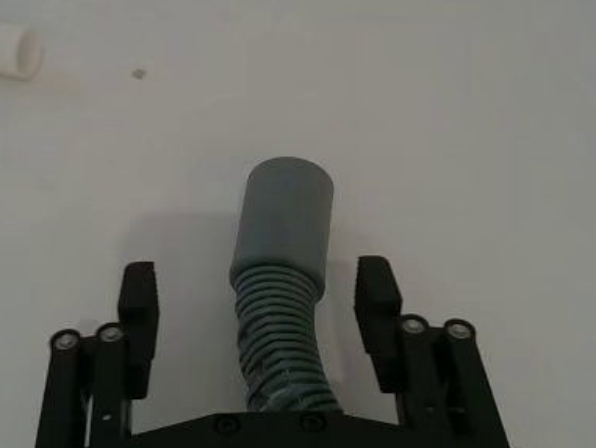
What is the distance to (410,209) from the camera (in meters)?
0.22

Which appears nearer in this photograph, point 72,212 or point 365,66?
point 72,212

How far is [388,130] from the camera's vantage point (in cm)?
23.5

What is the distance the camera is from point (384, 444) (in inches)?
4.57

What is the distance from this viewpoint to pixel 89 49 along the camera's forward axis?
241mm

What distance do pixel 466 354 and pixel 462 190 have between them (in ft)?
0.29

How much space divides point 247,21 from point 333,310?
0.454 feet

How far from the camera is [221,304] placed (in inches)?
7.39

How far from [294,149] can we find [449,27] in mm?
103

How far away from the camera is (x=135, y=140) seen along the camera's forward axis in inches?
8.59

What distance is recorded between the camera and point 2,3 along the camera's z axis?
0.826 feet

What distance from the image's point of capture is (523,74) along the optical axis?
261 millimetres

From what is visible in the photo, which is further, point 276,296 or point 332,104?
point 332,104

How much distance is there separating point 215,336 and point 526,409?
0.297ft

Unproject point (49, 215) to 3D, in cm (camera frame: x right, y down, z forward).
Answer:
(-8.3, -0.3, 19.7)

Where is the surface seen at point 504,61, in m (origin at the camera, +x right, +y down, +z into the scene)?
(0.086, -0.068, 0.265)

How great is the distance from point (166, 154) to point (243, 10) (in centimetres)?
8.8

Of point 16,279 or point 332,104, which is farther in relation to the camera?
point 332,104

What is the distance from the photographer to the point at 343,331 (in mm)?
188

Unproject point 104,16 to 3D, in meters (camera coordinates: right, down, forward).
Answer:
(-0.083, -0.089, 0.253)
